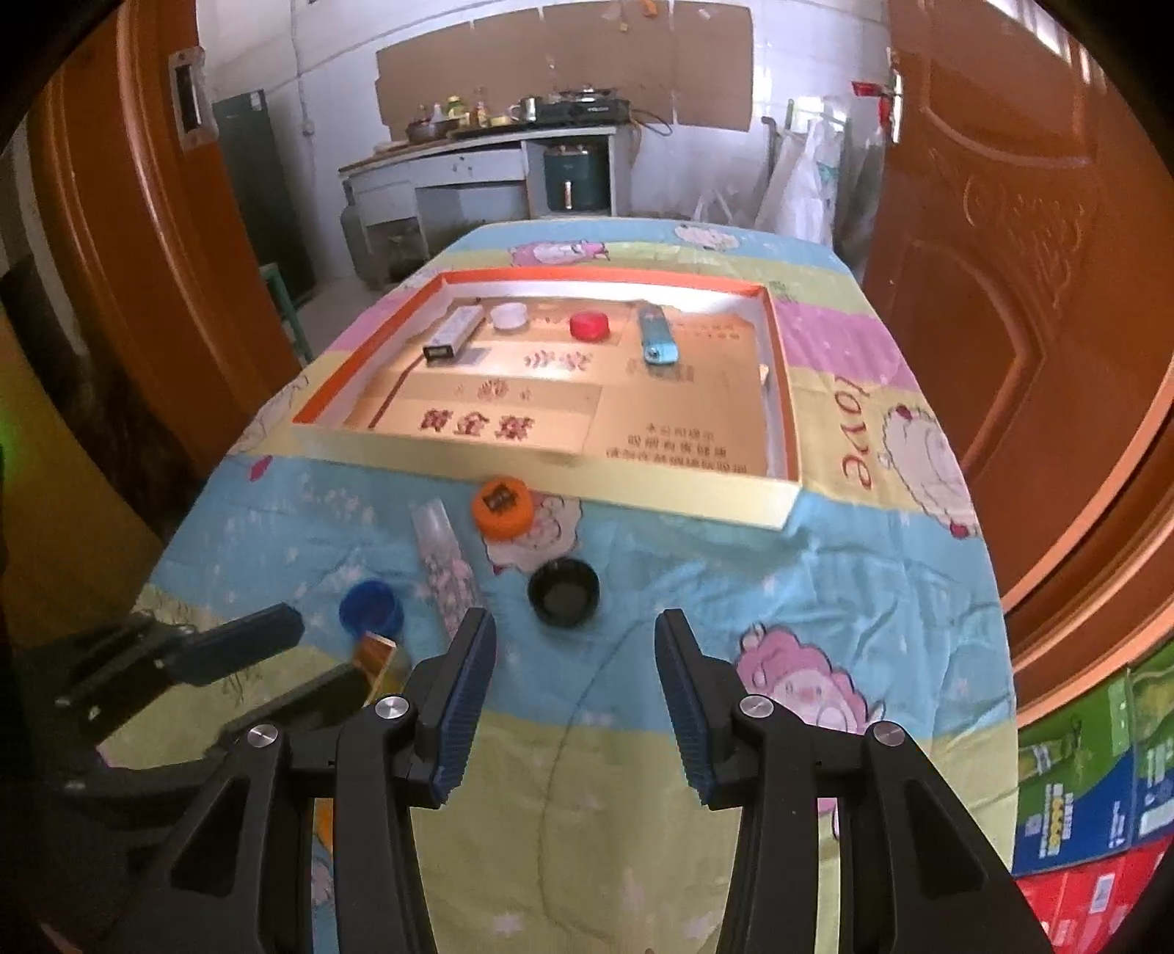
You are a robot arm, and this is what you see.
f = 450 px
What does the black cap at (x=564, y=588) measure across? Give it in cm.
Roughly 3.1 cm
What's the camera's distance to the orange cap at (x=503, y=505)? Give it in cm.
Roughly 21.8 cm
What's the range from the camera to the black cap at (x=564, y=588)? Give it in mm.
Roughly 191 mm
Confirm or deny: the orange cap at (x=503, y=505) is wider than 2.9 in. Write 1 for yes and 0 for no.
0
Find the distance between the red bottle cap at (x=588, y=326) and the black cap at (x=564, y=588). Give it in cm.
Roughly 21.1 cm
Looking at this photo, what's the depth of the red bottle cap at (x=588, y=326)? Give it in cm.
Roughly 31.9 cm
